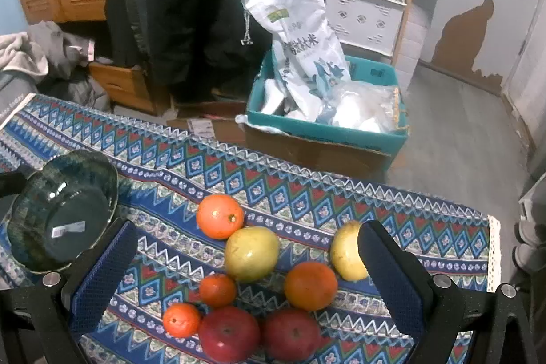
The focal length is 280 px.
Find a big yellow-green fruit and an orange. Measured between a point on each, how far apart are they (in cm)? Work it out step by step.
Big yellow-green fruit: at (253, 247), depth ≈ 31.0 cm
Orange: at (310, 283), depth ≈ 29.0 cm
Gap across the image ≈ 7.9 cm
Depth gap = 31.0 - 29.0 = 2.0 cm
Total distance = √(gap across the image² + depth gap²) = √(7.9² + 2.0²) = 8.1 cm
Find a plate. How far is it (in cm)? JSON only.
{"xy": [65, 204], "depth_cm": 41.3}
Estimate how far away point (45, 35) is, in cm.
73.5
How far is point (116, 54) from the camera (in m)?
0.732
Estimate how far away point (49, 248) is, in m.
0.351
